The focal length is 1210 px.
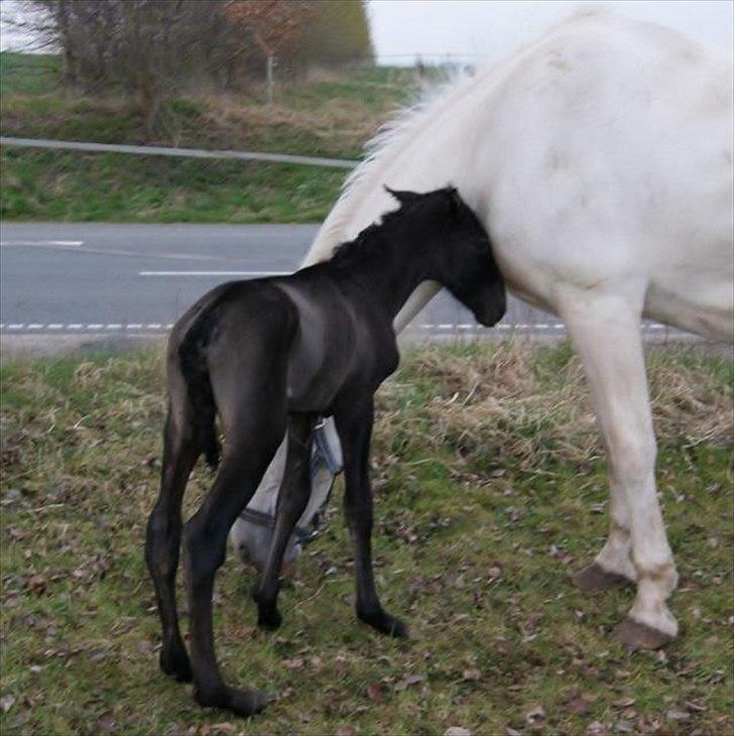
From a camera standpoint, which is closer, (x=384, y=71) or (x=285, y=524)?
(x=285, y=524)

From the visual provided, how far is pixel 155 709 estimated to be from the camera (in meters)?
4.21

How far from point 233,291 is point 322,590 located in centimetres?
170

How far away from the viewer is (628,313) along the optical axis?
4555 millimetres

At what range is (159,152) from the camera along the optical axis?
64.1 ft

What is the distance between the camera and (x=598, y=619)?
5.02 meters

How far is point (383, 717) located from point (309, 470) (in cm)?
96

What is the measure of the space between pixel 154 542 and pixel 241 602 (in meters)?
0.96

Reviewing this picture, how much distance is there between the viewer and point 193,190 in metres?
18.9

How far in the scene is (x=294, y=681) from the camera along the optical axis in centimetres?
445

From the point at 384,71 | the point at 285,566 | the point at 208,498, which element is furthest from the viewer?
the point at 384,71

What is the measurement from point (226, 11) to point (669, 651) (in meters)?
14.6

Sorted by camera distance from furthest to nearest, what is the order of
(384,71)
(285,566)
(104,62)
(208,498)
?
(104,62) > (384,71) > (285,566) > (208,498)

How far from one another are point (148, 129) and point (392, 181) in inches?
639

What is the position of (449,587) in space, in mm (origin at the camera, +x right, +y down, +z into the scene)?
(357, 952, 5238)

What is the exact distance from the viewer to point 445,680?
14.8 ft

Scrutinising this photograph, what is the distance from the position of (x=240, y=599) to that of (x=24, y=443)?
1.71 metres

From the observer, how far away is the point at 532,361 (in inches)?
280

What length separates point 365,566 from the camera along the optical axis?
15.1 feet

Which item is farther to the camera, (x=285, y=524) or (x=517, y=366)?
(x=517, y=366)

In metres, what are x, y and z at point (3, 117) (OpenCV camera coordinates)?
(-6.47, -4.46, 21.47)

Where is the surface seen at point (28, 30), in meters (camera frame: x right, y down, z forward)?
(-5.45, -5.43, 19.44)

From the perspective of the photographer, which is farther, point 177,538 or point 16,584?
point 16,584
